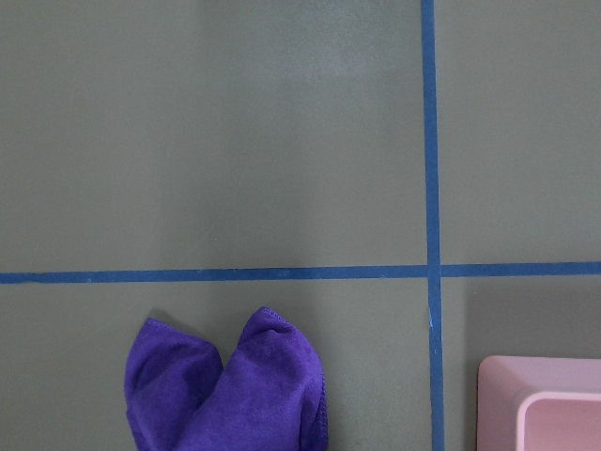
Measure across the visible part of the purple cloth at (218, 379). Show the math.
Actual size ≈ 16.5 cm
Edges: (125, 379), (323, 379)
Size in pixels = 323 − 125 = 198 px
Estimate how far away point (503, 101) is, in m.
0.344
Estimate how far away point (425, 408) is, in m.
0.351
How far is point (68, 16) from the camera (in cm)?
37.9
